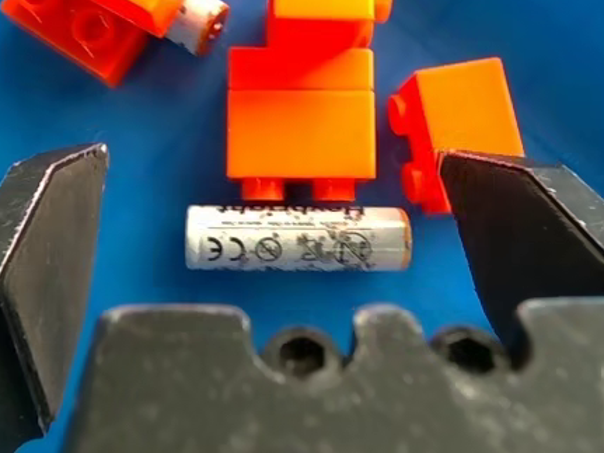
Q: In this picture, how far from the camera is the slim silvery-grey battery located at (299,237) (centimeters)? Format: JSON
A: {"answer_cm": 11}
Q: Is the slim silvery-grey battery located at (299,237)'s width under 3 cm? Format: JSON
A: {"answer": true}
Q: What is the longest measurement of the slim silvery-grey battery located at (299,237) (centimeters)? Format: JSON
A: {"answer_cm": 5}
